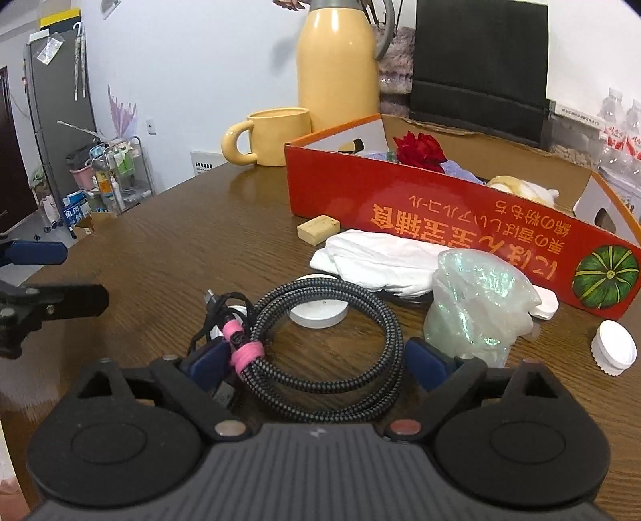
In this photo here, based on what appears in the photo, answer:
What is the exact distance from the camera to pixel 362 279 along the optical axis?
7.24 inches

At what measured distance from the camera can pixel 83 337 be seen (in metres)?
0.171

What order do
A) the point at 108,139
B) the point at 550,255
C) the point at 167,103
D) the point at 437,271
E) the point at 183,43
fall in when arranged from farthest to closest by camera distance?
the point at 108,139, the point at 167,103, the point at 183,43, the point at 550,255, the point at 437,271

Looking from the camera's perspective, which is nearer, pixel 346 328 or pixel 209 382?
pixel 209 382

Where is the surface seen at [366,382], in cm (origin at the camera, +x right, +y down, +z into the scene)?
(2.1, 5.0, 12.4)

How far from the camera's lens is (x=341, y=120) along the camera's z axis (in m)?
0.431

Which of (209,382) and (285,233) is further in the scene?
(285,233)

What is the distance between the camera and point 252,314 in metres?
0.151

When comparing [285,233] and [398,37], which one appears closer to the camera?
[285,233]

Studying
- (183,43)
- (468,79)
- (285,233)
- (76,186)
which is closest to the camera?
(285,233)

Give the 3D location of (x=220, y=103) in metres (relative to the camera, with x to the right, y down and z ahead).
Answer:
(-0.360, -0.596, 0.927)

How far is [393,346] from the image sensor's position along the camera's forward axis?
138 mm

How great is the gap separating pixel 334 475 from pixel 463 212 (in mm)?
196

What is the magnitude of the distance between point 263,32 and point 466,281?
92.4 cm

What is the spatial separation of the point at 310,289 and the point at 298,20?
2.649 feet

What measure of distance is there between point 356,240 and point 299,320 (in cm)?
8.8

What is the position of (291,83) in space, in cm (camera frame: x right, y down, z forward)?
(-8.1, -52.7, 73.4)

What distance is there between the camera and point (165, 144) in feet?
4.166

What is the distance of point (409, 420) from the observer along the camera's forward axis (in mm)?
59

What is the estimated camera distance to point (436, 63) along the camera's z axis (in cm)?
42.3

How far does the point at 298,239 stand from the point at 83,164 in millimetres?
2363

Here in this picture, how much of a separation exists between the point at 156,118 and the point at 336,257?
59.32 inches

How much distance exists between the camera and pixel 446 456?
1.74 inches
